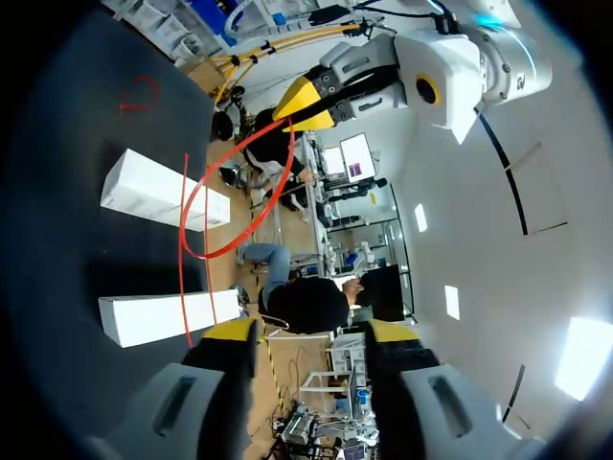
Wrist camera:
What's the length of the vector from the spot at pixel (431, 314) to the spot at pixel (451, 340)? I need it in feet. Number only.
=> 4.1
What's the length of the vector from the spot at pixel (392, 270) to the spot at pixel (397, 309)? I need it in feet. Number only.
=> 1.4
What's the length of the vector from the spot at pixel (467, 237) to the spot at pixel (318, 318)? I need it in feet. Number only.
=> 7.7
Depth estimate for the spot at pixel (426, 320), please. I need it in feet. Number only.
=> 13.2
Depth estimate for the spot at pixel (467, 237), please. I need it in feet. Number only.
=> 7.1
Pick the nearer of the spot at pixel (397, 309) and the spot at pixel (451, 340).
=> spot at pixel (397, 309)
Tell me the distance from the camera to the spot at pixel (318, 318). I need it in feet. Number only.
=> 4.0
The spot at pixel (431, 314) — depth? I need it in feet. Number only.
=> 12.9
